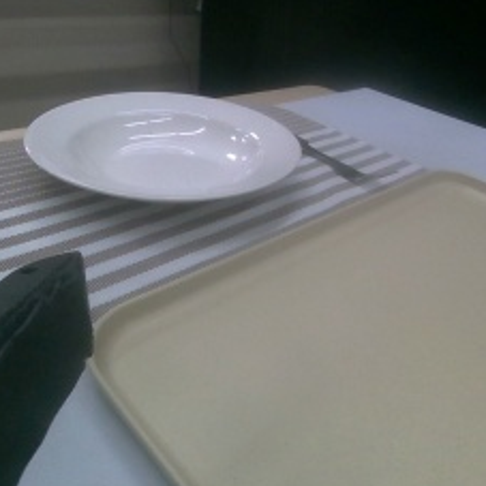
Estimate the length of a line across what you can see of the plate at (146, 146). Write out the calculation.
Real size ≈ 20.8 cm
Edges: (26, 146), (298, 146)
Size in pixels = 298 − 26 = 272 px
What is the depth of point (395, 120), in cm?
59.7
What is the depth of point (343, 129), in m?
0.547
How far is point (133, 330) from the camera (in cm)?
23.5
